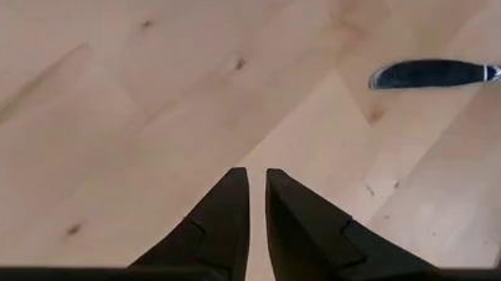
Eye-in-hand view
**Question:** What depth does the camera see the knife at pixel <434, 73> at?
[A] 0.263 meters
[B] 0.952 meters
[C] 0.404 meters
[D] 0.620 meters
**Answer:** [A]

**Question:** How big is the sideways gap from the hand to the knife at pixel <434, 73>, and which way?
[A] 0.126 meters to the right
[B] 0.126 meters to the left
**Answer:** [A]

